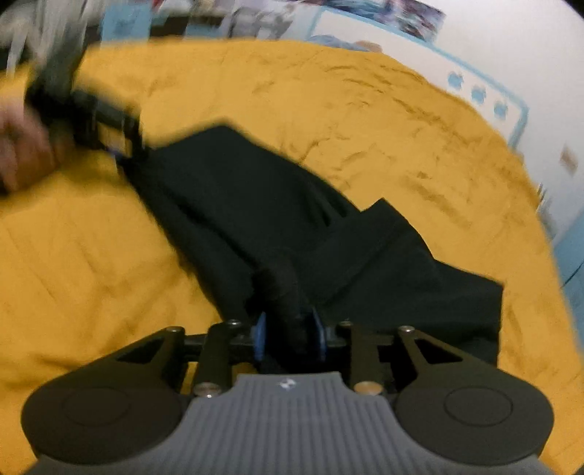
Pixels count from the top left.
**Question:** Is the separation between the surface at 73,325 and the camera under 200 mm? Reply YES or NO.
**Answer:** YES.

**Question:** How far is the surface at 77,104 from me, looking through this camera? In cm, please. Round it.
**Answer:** About 17 cm.

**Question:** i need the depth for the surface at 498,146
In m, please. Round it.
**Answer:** About 0.93 m.

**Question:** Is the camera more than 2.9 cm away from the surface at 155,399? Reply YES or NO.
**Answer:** YES.

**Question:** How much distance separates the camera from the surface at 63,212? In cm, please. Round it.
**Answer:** About 19 cm.

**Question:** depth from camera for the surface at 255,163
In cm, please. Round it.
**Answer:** About 30 cm.

